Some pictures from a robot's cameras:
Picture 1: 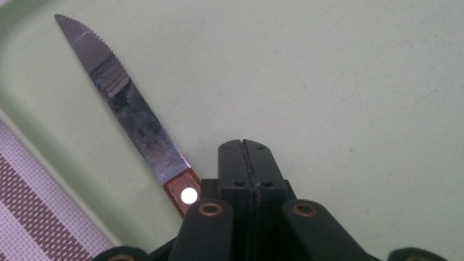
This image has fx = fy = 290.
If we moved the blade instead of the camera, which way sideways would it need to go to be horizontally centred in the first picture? right
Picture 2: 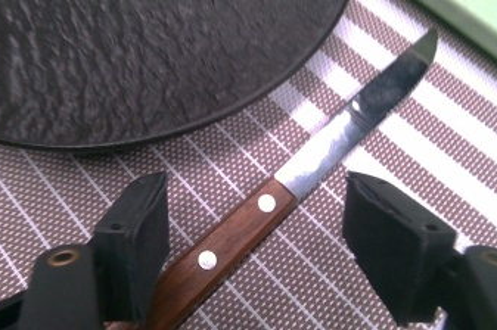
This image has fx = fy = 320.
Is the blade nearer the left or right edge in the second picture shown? right
